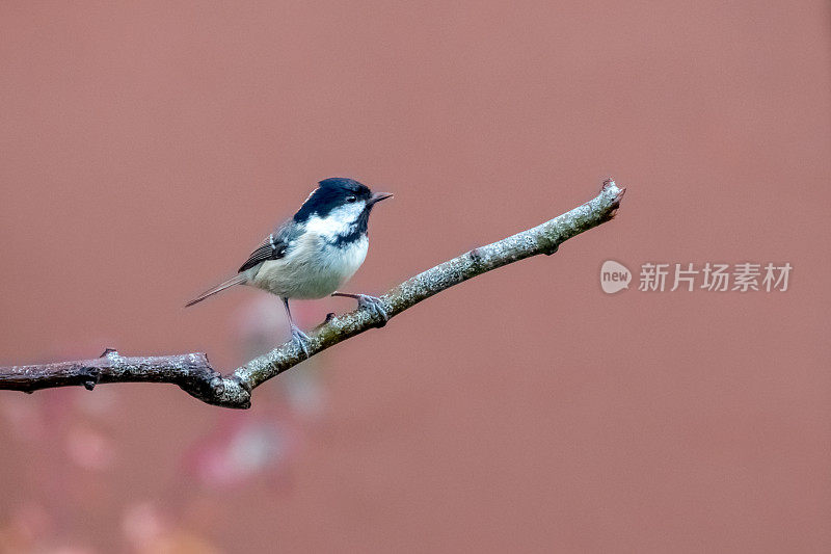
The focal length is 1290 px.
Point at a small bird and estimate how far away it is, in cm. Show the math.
Pixel: (314, 249)
Edge pixels: (185, 306), (389, 193)
Size in pixels = sqrt((389 - 185)**2 + (306 - 193)**2) = 233 px
Physical size ~ 7.5 cm
Depth = focal length * physical size / size in pixels = 1290 * 7.5 / 233 = 41.5 cm
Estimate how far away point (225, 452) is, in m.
0.492
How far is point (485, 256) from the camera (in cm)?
35.8
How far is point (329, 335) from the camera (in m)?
0.361
